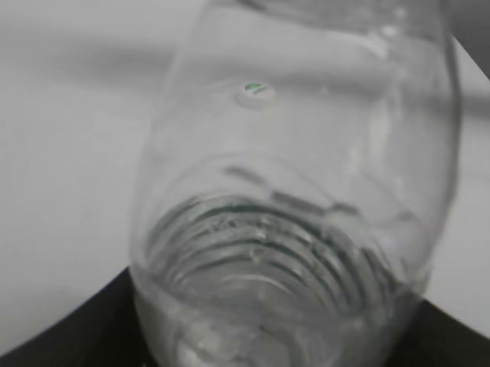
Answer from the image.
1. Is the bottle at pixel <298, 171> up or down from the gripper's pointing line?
Go down.
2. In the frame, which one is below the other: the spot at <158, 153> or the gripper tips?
In the frame, the gripper tips are below the spot at <158, 153>.
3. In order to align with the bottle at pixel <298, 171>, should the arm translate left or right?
The answer is right.
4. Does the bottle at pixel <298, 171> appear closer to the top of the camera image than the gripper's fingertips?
Yes.
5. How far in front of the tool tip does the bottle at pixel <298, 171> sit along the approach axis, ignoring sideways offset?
Still 160 mm.
